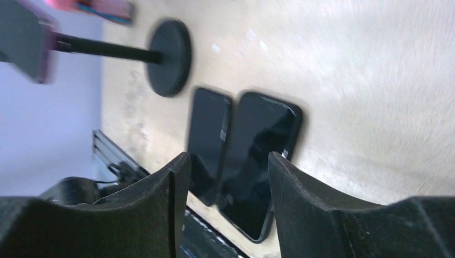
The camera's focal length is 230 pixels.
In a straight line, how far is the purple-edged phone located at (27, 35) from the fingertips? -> About 9.2 inches.
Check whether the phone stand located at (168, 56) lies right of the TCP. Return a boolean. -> False
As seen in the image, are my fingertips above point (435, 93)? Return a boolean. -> False.
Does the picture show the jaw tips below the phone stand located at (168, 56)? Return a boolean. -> True.
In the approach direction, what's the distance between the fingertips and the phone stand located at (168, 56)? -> About 7.9 inches.
